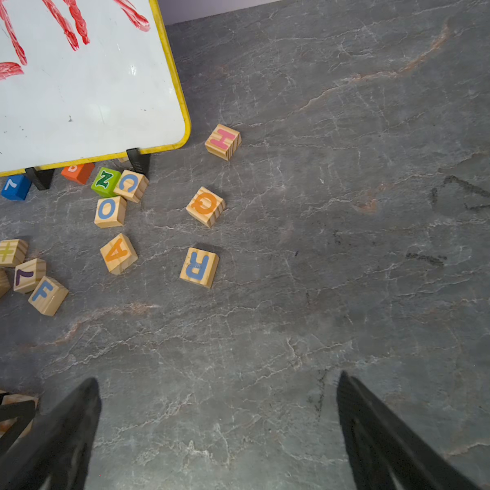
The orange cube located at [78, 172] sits 335 millimetres from the gripper's fingertips.
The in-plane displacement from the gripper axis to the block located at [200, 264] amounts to 18 millimetres to the left and 50 millimetres down.
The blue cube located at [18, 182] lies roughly 401 millimetres from the fingertips.
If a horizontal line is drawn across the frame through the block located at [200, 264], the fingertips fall below it.
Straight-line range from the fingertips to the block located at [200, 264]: 171 millimetres.
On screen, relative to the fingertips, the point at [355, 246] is higher.
